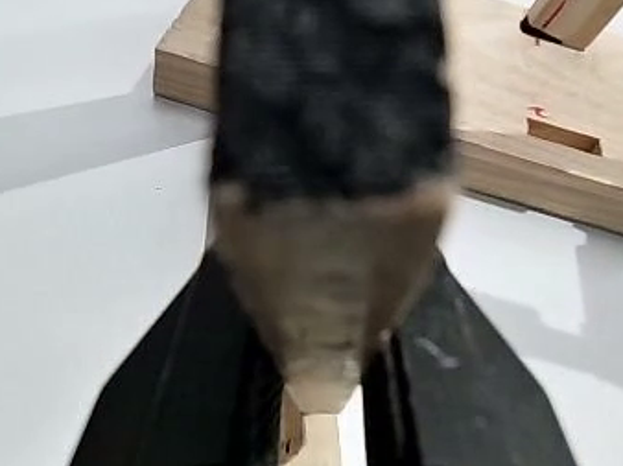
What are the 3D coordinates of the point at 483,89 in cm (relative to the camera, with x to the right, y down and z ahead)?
(8.3, -7.0, 26.5)

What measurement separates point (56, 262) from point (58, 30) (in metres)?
0.134

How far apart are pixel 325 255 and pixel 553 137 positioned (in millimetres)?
255

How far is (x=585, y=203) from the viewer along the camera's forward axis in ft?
0.805

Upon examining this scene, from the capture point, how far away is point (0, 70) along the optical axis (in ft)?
0.808

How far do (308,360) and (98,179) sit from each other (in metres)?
0.186

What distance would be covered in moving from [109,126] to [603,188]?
21.6 centimetres

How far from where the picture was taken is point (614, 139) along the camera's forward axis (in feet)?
0.860

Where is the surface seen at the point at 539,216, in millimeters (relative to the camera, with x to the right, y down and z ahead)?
(106, -8, 257)

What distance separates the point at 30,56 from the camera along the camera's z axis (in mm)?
255

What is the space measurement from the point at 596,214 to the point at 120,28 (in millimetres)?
245

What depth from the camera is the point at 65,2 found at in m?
0.283

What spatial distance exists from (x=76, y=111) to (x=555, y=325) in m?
0.218

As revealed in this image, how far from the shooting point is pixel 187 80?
244 mm

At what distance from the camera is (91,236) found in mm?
206

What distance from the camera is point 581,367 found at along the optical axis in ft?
0.699

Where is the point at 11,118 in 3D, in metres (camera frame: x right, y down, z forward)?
(-0.123, -0.047, 0.232)

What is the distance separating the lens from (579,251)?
0.818ft
